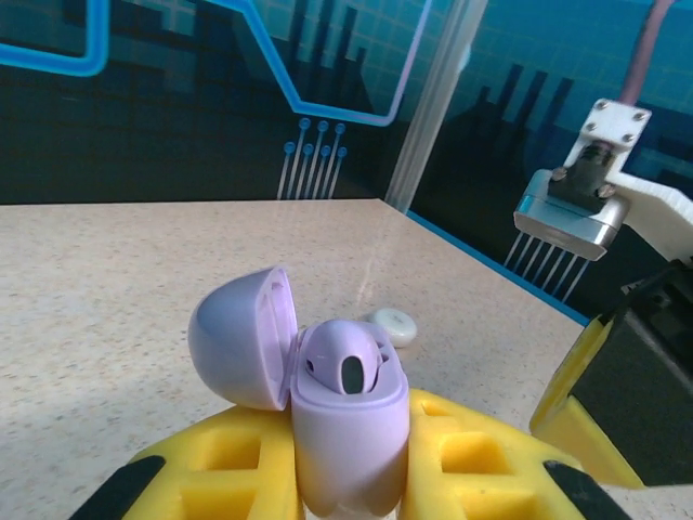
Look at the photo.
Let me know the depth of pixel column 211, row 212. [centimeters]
~56.9 cm
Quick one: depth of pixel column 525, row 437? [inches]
~2.8 in
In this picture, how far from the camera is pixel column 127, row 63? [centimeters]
~45.3 cm
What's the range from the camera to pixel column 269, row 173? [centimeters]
~64.8 cm
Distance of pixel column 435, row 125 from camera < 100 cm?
Yes
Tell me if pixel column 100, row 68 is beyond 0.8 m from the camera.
No
